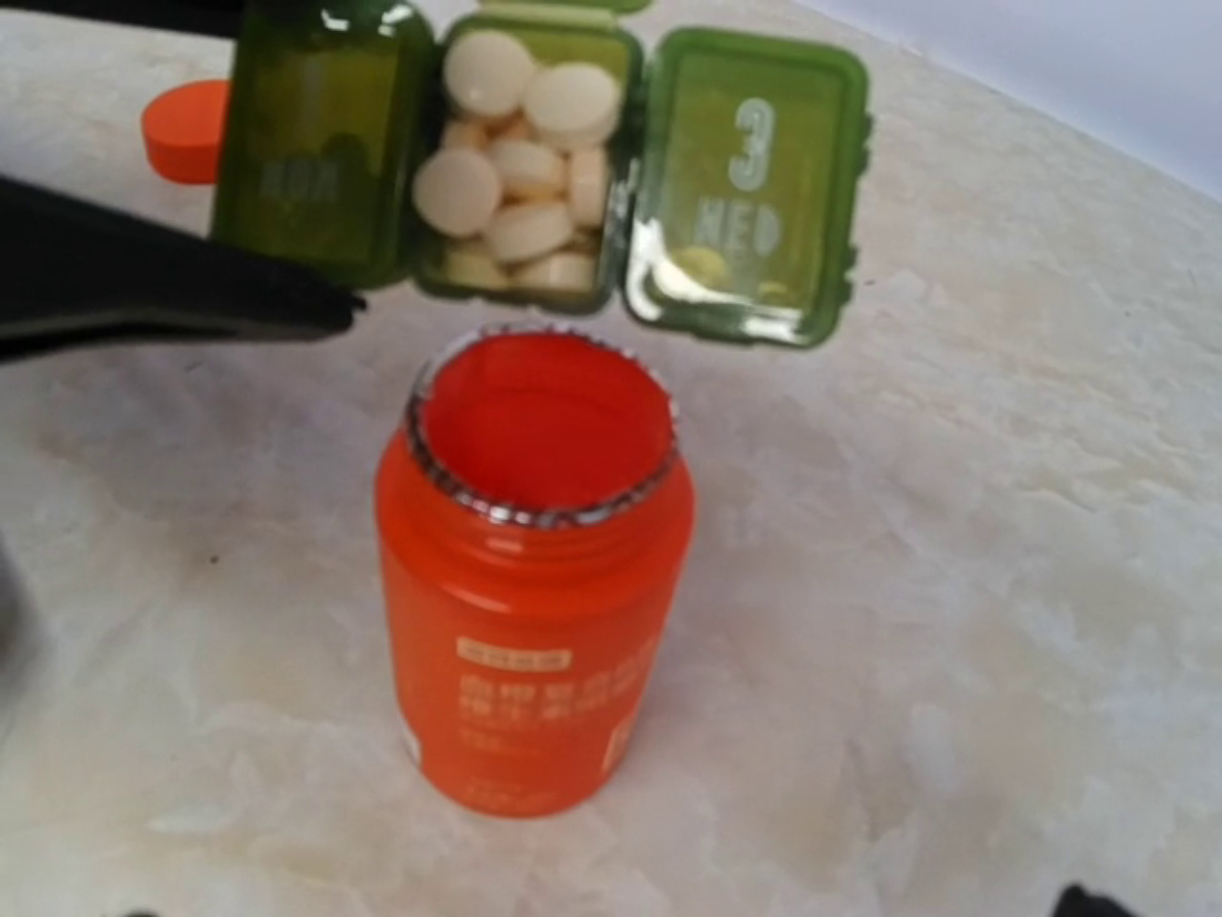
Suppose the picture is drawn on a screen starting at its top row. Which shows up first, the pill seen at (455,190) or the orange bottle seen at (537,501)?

the pill

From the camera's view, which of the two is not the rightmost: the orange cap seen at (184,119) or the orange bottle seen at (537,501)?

the orange cap

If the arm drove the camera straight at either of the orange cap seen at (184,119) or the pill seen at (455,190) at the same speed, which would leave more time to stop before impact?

the orange cap

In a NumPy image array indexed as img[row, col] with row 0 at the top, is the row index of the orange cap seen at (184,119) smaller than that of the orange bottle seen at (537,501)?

yes

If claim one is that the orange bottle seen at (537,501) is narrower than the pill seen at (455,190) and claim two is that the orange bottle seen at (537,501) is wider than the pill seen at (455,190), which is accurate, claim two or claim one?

claim two

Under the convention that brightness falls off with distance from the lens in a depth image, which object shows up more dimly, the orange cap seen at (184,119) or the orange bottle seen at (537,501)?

the orange cap

